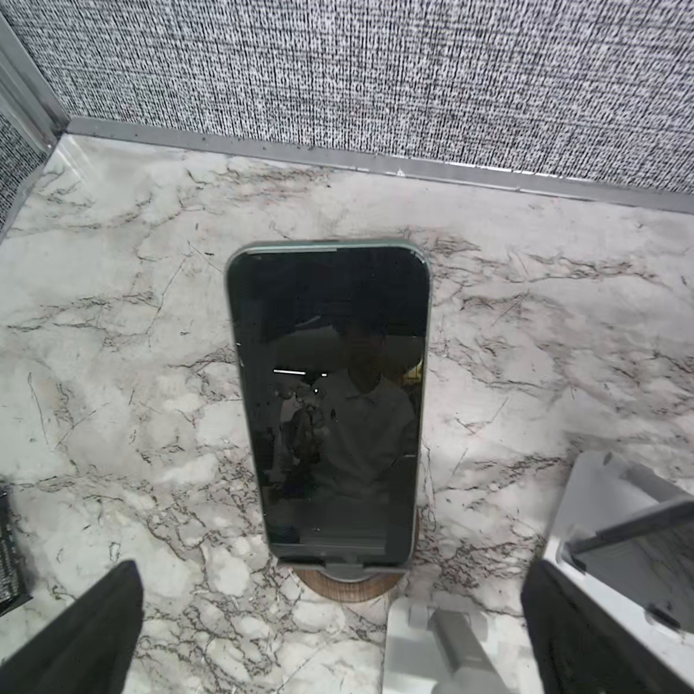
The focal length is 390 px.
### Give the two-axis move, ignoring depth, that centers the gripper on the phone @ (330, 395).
right by 0.1 inches and up by 0.3 inches

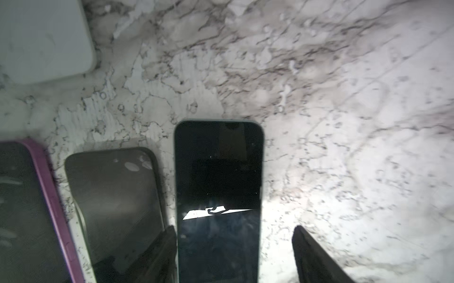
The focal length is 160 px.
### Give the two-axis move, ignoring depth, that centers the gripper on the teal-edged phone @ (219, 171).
left by 0.4 inches and up by 0.5 inches

